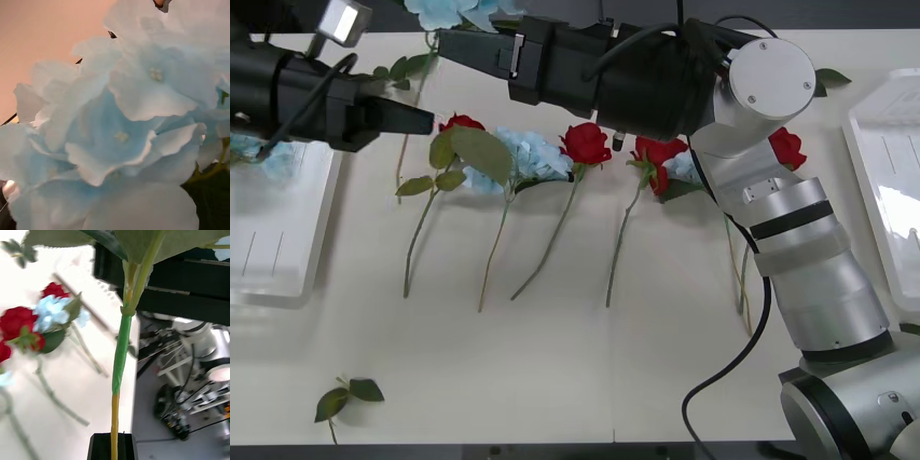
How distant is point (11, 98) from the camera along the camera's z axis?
6.632 feet

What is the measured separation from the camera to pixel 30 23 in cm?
190.6

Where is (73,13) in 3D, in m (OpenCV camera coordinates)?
(-0.416, -1.023, 1.832)

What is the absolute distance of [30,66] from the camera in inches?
77.42

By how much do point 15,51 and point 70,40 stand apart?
61.1 centimetres

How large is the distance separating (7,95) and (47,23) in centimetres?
88.7

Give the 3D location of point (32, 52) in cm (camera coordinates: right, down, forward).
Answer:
(-87.0, -66.3, 194.6)

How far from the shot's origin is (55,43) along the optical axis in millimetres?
1903

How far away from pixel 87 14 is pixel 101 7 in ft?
0.518

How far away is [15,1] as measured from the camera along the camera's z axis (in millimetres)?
1879

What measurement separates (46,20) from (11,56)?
1.763ft

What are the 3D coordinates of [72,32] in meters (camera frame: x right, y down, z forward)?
(-0.429, -0.833, 1.860)

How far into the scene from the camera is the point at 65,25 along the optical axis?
1864mm

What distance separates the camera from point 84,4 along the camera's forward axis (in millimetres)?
1797

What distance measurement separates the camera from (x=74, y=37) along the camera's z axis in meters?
1.863

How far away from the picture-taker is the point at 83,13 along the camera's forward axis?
1.813 metres
